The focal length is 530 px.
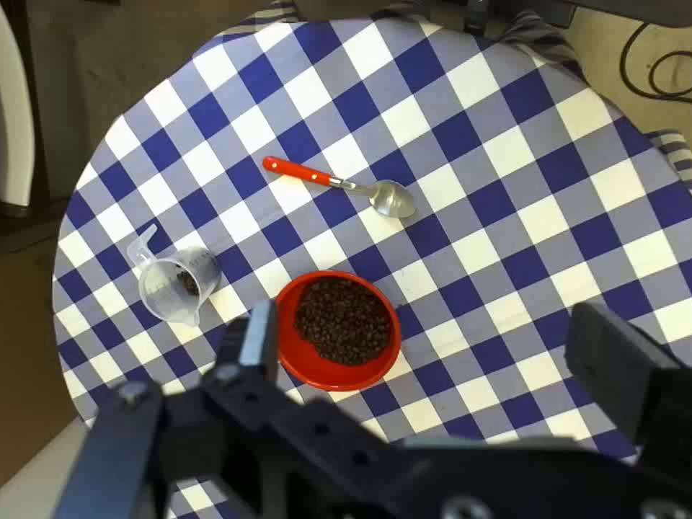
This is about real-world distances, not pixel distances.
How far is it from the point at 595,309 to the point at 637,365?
0.078 feet

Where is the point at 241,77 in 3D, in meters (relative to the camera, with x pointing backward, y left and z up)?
(-0.627, 0.126, 0.218)

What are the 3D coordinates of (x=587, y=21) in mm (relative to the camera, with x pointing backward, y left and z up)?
(-1163, -516, 512)

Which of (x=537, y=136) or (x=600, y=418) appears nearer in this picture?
(x=537, y=136)

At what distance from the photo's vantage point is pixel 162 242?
71.8 cm

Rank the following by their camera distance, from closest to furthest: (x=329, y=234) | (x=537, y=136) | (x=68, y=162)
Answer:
(x=537, y=136) → (x=329, y=234) → (x=68, y=162)

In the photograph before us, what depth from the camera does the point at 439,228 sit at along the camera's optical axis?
640 millimetres

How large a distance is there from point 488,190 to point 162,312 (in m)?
0.432

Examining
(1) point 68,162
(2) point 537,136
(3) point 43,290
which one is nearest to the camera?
(2) point 537,136

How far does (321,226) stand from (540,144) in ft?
0.886

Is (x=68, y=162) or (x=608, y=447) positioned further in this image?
(x=68, y=162)

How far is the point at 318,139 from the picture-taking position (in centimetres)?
63.3

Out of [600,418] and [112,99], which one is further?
[112,99]

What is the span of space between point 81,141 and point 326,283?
1111 mm

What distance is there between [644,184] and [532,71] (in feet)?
0.566

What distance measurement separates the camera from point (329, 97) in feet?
2.020

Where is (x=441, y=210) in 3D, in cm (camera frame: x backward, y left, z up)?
(-63.4, -11.3, 5.8)

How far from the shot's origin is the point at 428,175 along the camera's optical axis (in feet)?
2.044

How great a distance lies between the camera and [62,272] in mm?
766

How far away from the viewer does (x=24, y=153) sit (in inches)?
40.17

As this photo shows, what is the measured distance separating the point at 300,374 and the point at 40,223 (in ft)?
2.825

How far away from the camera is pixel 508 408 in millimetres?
700

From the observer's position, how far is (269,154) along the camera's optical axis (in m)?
0.651
